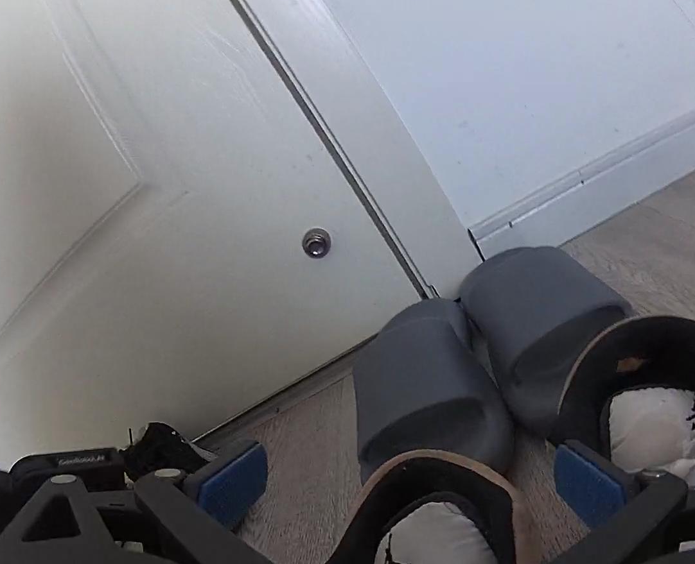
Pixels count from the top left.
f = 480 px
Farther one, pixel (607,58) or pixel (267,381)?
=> pixel (267,381)
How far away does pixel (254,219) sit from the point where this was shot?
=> 53 cm
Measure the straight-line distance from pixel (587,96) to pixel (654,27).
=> 14 cm
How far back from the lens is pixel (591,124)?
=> 48 cm
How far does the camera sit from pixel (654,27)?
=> 43 cm
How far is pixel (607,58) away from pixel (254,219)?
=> 45 cm
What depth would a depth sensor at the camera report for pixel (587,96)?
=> 47 cm
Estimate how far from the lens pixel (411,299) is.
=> 55 cm
